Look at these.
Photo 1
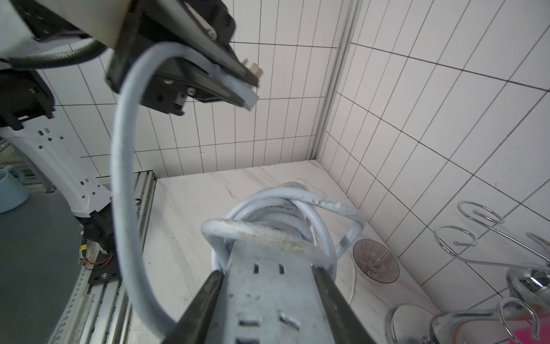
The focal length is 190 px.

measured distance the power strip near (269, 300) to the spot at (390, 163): 63.1 centimeters
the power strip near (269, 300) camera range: 7.1 centimeters
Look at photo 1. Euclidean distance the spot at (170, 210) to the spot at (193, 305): 63.9 centimeters
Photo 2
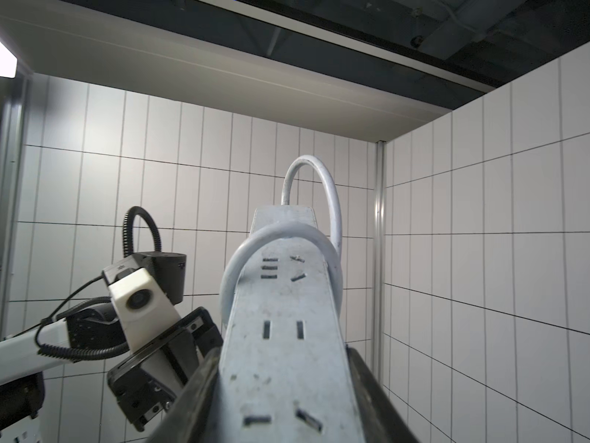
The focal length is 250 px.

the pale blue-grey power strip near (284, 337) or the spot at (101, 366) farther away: the spot at (101, 366)
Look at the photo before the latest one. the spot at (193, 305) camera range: 7.3 centimeters
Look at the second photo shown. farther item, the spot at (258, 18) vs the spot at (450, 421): the spot at (258, 18)
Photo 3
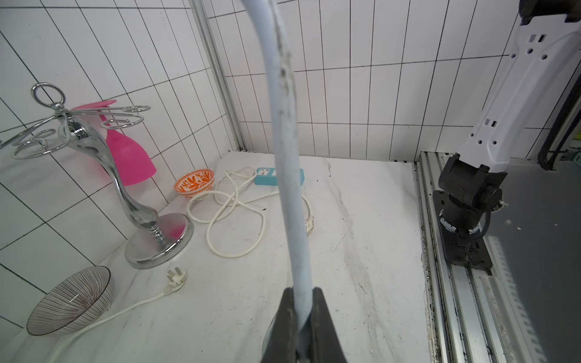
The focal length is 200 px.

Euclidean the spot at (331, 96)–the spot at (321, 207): 34.4 centimeters
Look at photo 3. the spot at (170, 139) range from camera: 60.5 centimeters
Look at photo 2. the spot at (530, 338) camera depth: 50.8 centimeters
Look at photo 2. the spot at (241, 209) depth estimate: 73.5 centimeters
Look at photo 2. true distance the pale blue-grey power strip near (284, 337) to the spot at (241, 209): 66.6 centimeters
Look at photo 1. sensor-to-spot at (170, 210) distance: 63.7 centimeters
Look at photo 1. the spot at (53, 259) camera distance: 48.2 centimeters
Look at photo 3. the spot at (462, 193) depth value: 35.8 centimeters
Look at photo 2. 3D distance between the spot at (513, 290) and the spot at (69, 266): 100.1 centimeters
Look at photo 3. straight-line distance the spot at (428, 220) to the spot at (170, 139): 71.5 centimeters
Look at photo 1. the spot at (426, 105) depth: 47.1 centimeters
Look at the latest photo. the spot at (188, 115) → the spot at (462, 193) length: 73.7 centimeters
